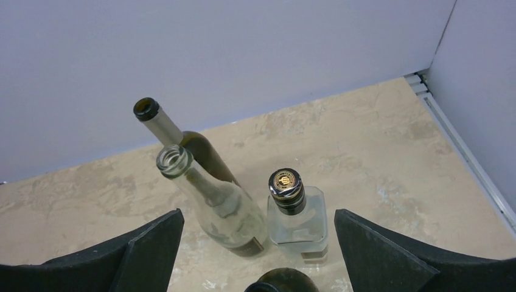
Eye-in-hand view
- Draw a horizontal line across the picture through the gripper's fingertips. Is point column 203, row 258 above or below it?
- below
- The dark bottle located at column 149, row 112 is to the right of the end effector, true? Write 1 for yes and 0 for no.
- 0
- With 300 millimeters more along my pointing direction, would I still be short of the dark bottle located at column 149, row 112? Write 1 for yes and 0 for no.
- 0
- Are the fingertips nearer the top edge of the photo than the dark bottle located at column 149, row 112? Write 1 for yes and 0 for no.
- 0
